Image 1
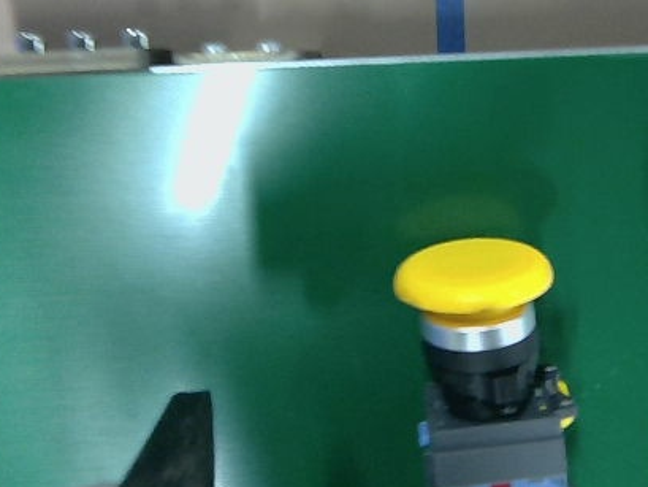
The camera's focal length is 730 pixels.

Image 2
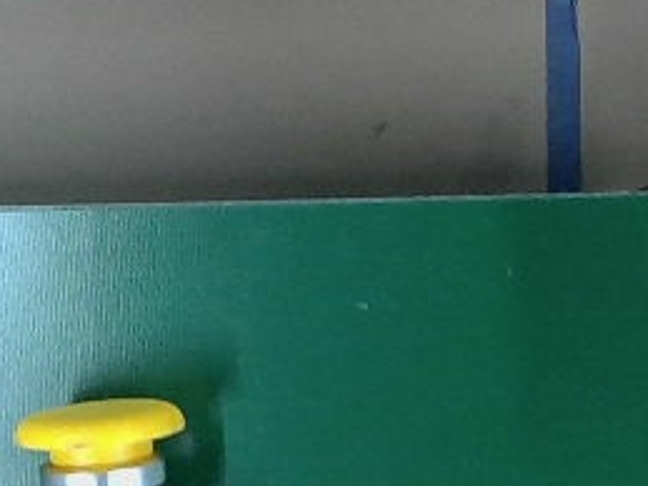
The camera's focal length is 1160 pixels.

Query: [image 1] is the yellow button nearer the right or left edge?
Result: Right.
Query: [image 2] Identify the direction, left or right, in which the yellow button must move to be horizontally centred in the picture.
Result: Right.
